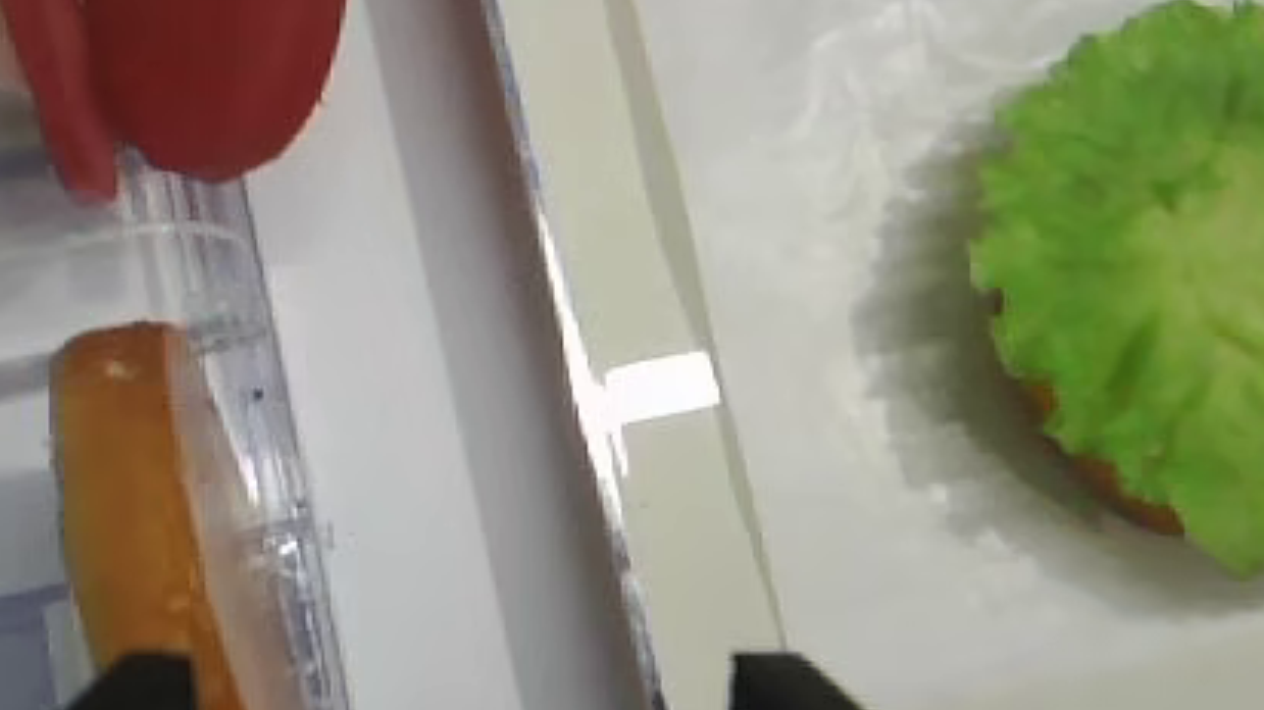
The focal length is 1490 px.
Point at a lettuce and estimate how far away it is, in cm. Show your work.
Position in the image: (1207, 240)
Endpoints: (1202, 7), (1202, 546)
Apparent size = 546 - 7 = 539 px
Real size ≈ 11.0 cm
Distance = focal length · real size / apparent size = 1490 · 11.0 / 539 = 30.4 cm
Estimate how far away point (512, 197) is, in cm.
31.5
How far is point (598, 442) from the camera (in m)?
0.297
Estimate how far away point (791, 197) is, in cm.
31.6
